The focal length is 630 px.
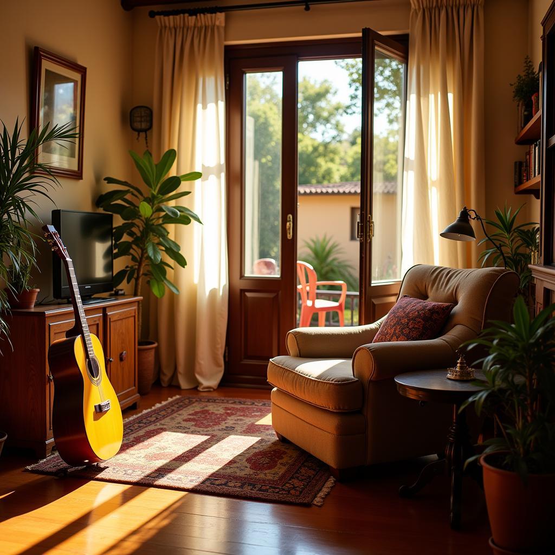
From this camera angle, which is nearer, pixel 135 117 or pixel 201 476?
pixel 201 476

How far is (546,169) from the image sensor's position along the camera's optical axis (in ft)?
8.87

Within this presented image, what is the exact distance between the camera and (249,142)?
4973mm

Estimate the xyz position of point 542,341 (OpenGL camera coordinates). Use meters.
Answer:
(0.87, -0.21, -2.05)

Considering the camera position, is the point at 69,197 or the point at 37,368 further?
the point at 69,197

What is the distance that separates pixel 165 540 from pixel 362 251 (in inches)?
99.2

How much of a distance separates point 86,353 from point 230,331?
6.92ft

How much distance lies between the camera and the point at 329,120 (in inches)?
481

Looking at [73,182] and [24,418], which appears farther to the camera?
[73,182]

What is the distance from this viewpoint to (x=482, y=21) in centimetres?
438

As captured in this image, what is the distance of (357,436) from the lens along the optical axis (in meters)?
2.91

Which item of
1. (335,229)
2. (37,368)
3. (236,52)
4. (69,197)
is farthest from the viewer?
(335,229)

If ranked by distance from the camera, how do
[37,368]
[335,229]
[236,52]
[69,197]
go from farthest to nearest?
[335,229]
[236,52]
[69,197]
[37,368]

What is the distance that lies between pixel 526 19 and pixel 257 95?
79.5 inches

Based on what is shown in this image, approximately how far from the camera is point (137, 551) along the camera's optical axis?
2.26 meters

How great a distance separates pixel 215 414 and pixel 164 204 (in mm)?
1784

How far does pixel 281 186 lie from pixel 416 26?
1.51 m

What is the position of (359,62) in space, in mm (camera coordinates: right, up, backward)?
(1400, 3699, -10750)

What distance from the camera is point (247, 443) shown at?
11.5 feet

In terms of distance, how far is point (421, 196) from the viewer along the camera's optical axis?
4.48 metres

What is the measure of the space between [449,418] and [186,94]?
10.5 ft

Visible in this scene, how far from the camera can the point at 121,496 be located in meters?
2.77

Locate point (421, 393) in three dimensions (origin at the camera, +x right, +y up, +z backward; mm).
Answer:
(564, -452, -2445)
